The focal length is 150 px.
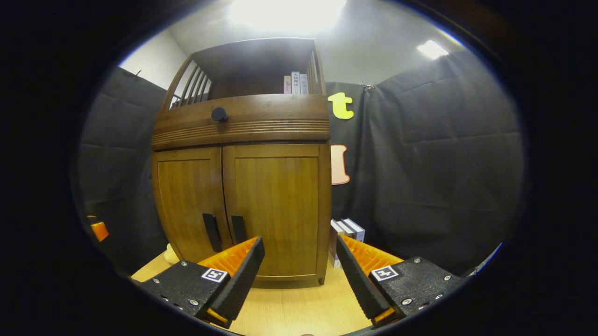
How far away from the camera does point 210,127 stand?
336 millimetres

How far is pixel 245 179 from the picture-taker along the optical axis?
1.147ft

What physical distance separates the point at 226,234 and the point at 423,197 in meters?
0.82

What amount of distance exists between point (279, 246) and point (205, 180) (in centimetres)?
28.5

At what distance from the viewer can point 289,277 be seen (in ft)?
1.24

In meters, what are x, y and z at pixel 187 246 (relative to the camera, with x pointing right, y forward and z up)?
(-0.382, 0.335, -0.286)

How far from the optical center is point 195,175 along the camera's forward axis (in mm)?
334

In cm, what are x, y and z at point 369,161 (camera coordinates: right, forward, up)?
(48.9, 97.4, 8.5)

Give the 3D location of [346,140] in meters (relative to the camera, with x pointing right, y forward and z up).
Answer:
(0.337, 1.016, 0.258)

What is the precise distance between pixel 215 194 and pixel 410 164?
845 mm

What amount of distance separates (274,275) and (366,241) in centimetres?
84.0

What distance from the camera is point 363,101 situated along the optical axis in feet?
3.33

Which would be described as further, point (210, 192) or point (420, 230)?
point (420, 230)

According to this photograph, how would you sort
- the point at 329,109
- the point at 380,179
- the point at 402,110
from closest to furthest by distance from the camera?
the point at 402,110 → the point at 380,179 → the point at 329,109

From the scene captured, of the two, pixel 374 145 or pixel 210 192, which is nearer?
pixel 210 192

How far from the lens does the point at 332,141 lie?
1.00 m

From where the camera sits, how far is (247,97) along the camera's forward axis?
1.137 feet

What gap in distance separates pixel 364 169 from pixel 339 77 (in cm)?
93.9

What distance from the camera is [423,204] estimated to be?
52.0cm

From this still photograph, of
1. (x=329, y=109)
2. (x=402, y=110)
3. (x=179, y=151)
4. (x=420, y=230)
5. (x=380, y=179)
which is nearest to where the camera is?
(x=179, y=151)

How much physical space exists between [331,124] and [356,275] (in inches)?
41.41

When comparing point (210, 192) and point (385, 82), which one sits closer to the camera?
point (210, 192)

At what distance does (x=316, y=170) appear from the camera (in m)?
0.36
